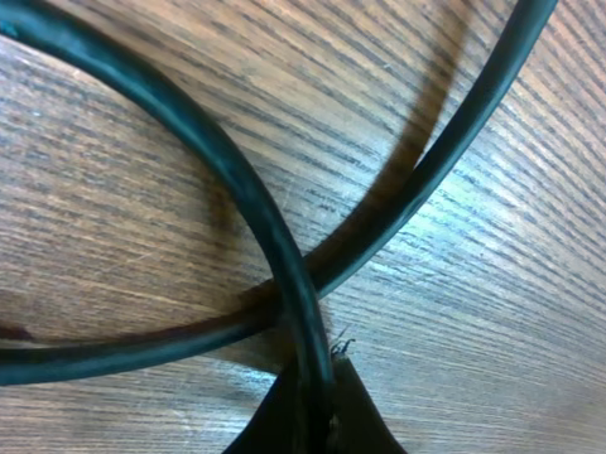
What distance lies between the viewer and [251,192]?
6.7 cm

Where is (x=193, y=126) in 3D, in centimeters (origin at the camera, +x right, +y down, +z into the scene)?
(-1.6, -1.5, 6.1)

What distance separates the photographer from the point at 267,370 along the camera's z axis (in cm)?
9.6

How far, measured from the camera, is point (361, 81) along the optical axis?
7.1cm

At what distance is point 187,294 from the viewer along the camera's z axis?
8.0cm

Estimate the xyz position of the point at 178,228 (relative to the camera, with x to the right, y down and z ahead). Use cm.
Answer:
(-2.2, 0.0, 7.3)

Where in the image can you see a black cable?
(234, 177)

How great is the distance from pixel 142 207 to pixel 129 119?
15mm

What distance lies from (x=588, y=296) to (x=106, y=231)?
0.146m

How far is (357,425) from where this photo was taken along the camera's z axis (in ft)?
0.201

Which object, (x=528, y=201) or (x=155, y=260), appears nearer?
(x=155, y=260)

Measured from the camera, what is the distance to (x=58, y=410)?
8.2 centimetres

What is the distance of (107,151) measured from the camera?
6.3 centimetres

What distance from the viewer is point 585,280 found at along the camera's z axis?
0.417 ft

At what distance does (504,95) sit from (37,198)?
8.5cm

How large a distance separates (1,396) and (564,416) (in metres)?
0.202

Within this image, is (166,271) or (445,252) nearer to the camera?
(166,271)

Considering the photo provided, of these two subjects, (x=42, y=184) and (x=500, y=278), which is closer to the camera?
(x=42, y=184)
